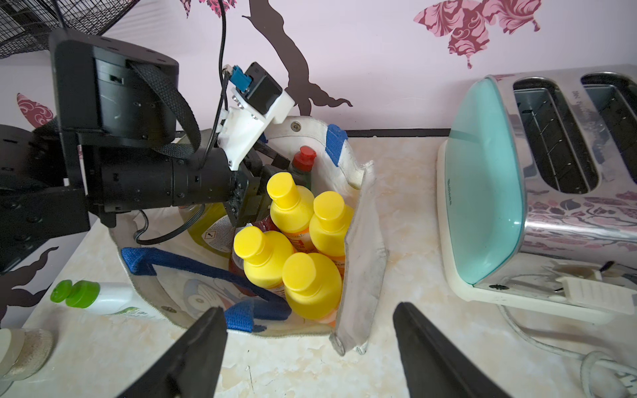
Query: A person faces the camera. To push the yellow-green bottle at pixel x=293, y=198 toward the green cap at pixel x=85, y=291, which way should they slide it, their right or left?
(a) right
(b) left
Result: (a)
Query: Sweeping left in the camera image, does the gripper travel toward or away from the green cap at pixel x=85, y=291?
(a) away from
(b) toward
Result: (b)
